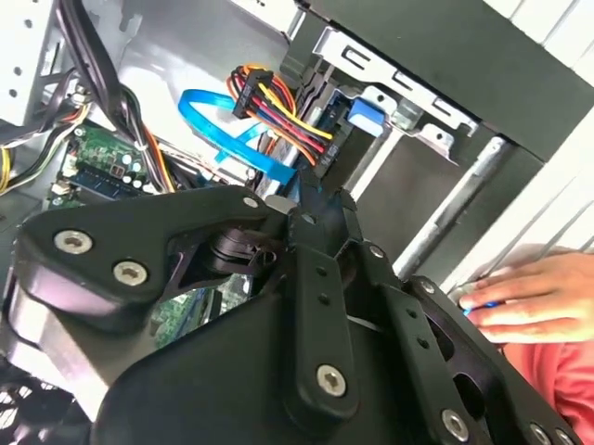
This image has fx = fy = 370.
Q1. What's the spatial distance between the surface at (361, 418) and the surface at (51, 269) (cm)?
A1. around 6 cm

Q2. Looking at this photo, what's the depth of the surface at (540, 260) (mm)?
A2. around 414 mm

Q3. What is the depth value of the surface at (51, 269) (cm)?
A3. around 6 cm

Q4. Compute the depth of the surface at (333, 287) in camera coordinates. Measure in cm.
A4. around 9 cm

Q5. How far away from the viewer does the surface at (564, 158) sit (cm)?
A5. around 36 cm

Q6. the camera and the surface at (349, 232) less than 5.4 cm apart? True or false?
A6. false

